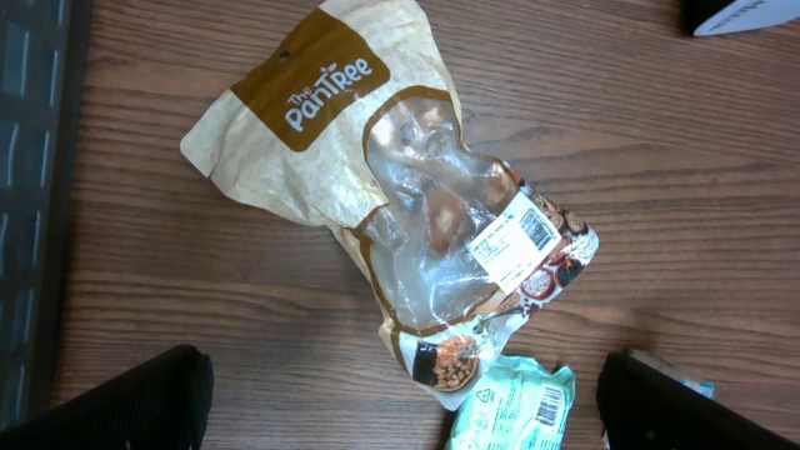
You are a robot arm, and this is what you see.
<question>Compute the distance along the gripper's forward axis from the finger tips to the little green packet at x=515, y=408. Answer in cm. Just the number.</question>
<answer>11</answer>
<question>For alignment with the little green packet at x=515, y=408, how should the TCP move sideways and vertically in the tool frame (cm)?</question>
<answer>right by 7; down by 15</answer>
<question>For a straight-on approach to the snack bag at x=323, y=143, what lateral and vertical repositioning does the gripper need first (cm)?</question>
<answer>left by 4; up by 2</answer>
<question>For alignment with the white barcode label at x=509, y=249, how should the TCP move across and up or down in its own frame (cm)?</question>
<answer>right by 6; down by 4</answer>
